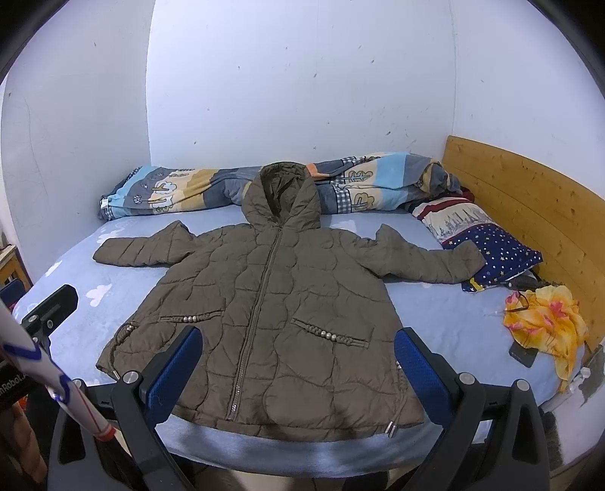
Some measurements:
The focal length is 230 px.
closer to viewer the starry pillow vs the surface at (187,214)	starry pillow
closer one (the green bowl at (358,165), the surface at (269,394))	Not in this picture
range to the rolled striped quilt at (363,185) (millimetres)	879
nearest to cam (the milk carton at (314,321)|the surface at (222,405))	No milk carton visible
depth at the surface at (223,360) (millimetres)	321
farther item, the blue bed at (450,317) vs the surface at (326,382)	blue bed at (450,317)
